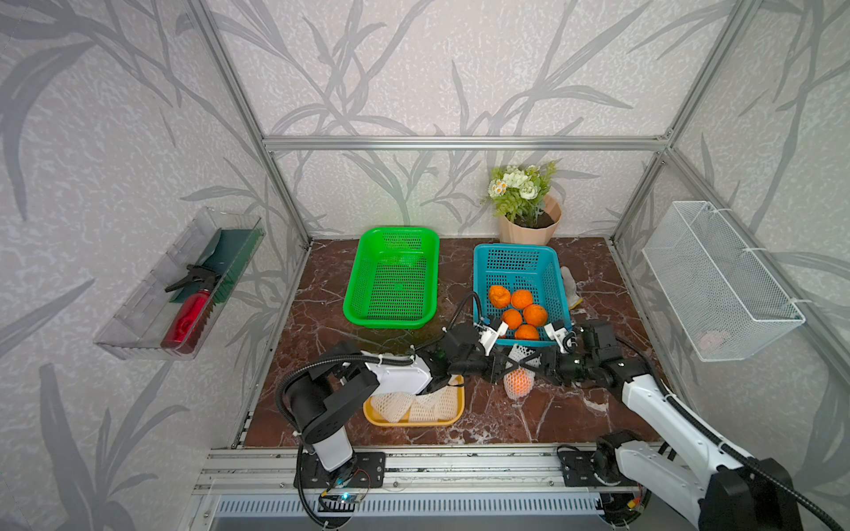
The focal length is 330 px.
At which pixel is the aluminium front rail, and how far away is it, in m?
(477, 470), 0.765 m
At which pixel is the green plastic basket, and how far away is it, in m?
(392, 280), 1.093 m
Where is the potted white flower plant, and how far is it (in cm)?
(521, 204), 93.6 cm
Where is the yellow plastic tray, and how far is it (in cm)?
(371, 412), 82.1 cm
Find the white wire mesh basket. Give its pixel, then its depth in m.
(723, 294), 0.646 m
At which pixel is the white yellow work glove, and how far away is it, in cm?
(573, 299), 104.7 cm
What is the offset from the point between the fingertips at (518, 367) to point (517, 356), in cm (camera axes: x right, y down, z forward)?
-0.2, -2.7, -0.5
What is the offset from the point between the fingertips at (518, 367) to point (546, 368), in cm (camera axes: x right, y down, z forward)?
4.8, -1.7, -6.8
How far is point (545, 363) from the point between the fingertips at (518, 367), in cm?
8.8
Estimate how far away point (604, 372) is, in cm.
62.2
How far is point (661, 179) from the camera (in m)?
1.03
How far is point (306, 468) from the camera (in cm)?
74.7
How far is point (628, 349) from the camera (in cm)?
95.1
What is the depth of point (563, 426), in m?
0.81
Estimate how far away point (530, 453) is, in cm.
78.3
